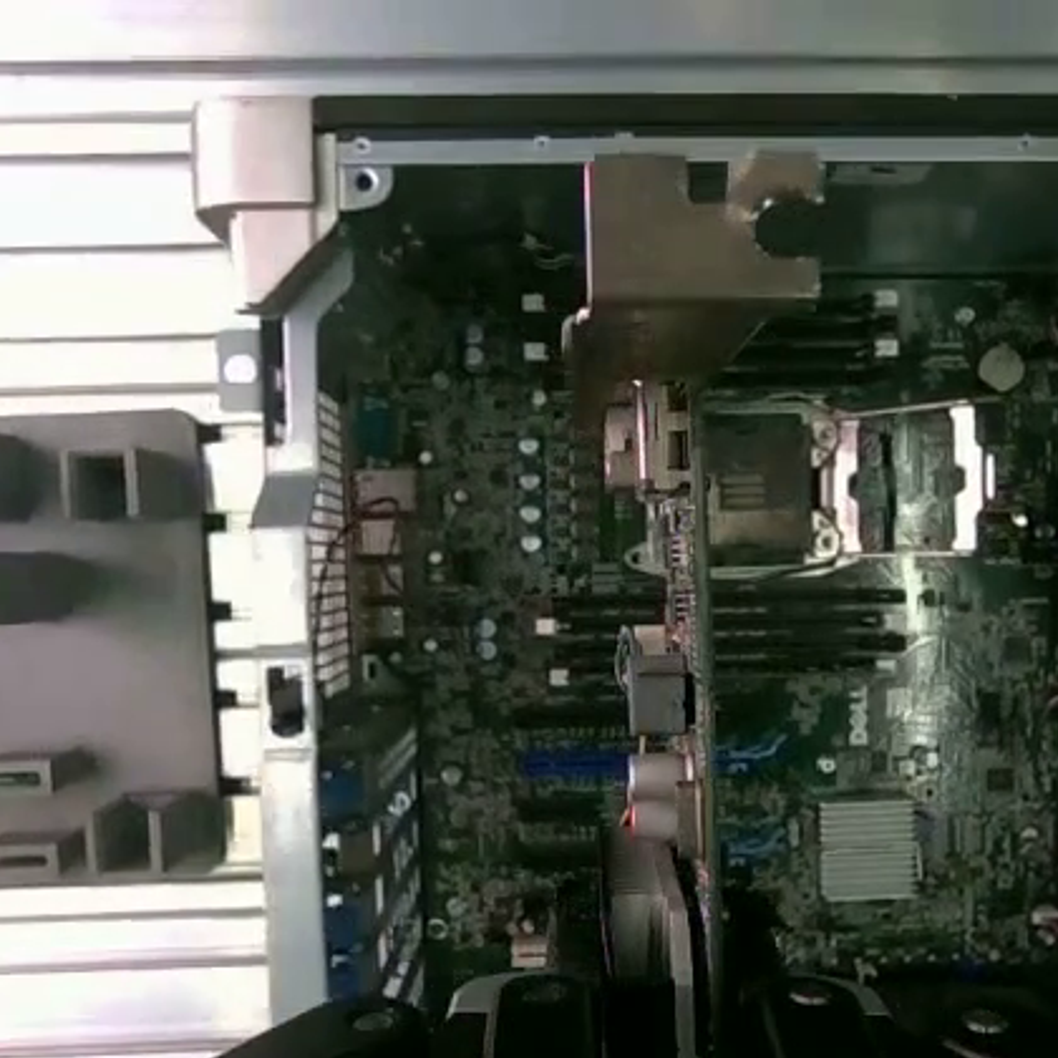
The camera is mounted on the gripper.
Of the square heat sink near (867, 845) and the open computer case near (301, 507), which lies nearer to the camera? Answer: open computer case
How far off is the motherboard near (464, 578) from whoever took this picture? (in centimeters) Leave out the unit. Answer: 43
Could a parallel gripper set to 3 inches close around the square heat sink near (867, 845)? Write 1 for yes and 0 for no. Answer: 1
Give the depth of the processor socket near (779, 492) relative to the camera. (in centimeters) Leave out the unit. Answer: 43
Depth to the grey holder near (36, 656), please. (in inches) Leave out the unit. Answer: 17
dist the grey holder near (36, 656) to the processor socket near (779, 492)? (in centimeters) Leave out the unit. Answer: 34
